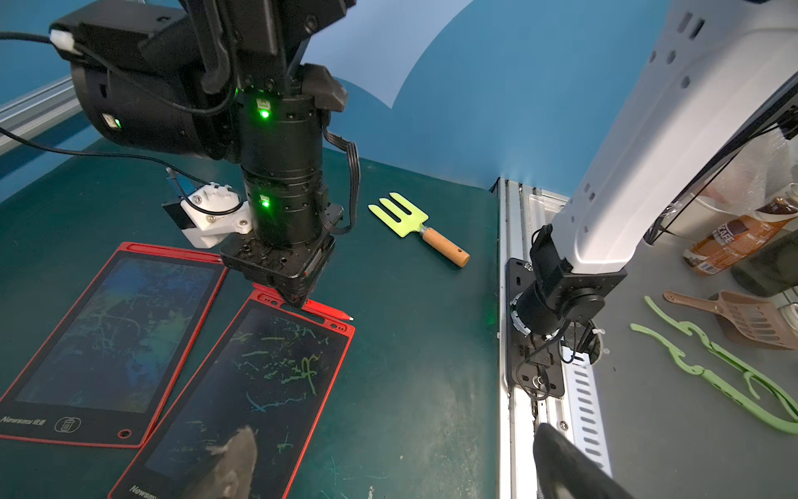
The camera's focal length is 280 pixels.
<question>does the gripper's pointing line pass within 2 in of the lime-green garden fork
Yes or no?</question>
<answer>no</answer>
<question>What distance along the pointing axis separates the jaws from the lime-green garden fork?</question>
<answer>15.1 in</answer>
